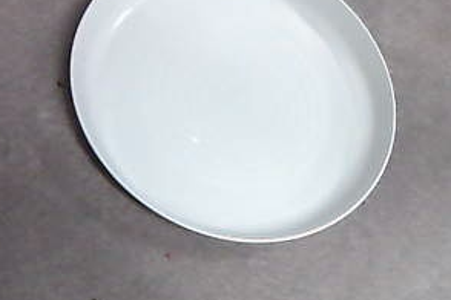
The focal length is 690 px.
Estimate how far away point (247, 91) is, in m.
0.411
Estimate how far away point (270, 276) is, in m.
0.383
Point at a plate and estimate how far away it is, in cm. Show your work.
Pixel: (235, 88)
Endpoints: (72, 94), (393, 94)
Apparent size = 393 − 72 = 321 px
Physical size ≈ 18.8 cm
Depth = focal length × physical size ÷ apparent size = 690 × 18.8 ÷ 321 = 40.4 cm
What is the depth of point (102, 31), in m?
0.385
